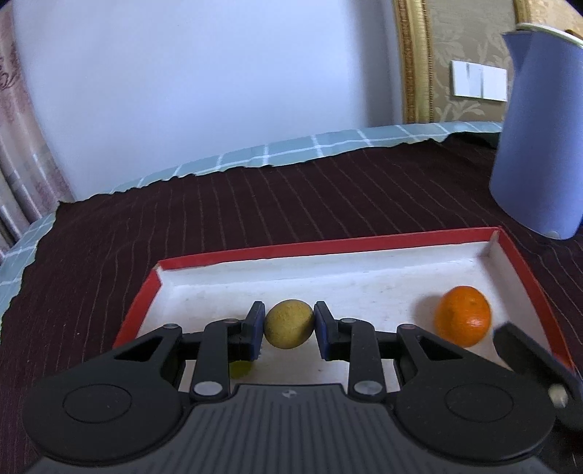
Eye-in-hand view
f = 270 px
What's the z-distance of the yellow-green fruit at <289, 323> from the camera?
About 126 mm.
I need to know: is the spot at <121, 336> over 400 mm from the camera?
No.
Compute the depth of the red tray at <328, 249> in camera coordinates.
About 212 mm.
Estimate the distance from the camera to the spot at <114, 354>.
About 68 mm.
